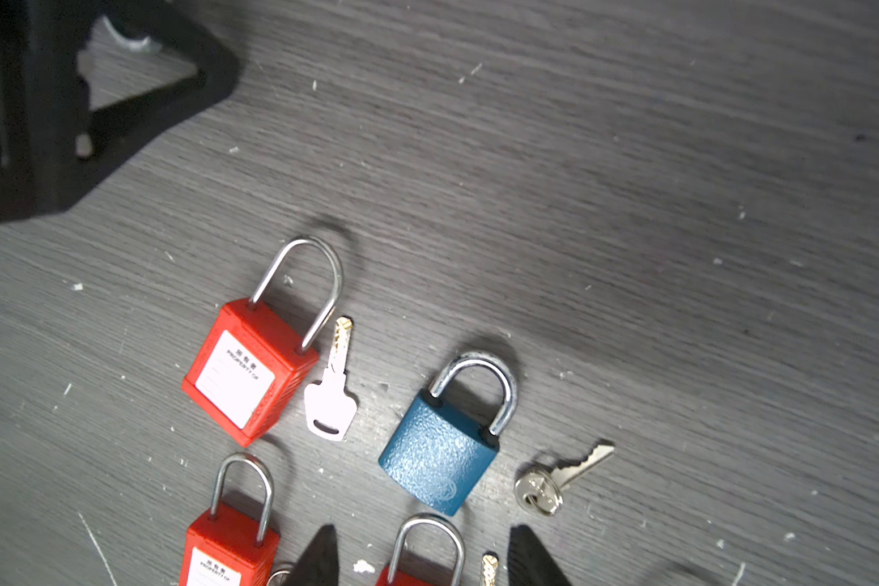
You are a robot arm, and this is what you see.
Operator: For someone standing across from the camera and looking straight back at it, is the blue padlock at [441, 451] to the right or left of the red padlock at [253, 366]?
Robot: Left.
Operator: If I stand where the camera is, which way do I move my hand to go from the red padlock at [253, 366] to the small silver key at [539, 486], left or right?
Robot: Right.
